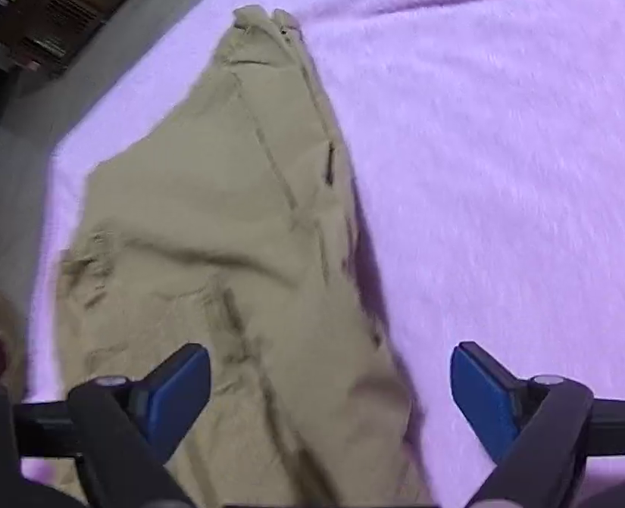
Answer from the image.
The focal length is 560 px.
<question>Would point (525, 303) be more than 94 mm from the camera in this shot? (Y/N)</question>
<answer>Y.</answer>
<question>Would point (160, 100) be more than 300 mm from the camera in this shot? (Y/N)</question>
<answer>Y.</answer>
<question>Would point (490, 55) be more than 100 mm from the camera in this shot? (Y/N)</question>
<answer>Y.</answer>
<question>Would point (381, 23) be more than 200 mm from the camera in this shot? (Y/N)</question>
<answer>Y.</answer>
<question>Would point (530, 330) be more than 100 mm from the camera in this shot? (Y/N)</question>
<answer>Y.</answer>
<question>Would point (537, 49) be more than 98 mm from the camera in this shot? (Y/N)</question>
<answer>Y.</answer>
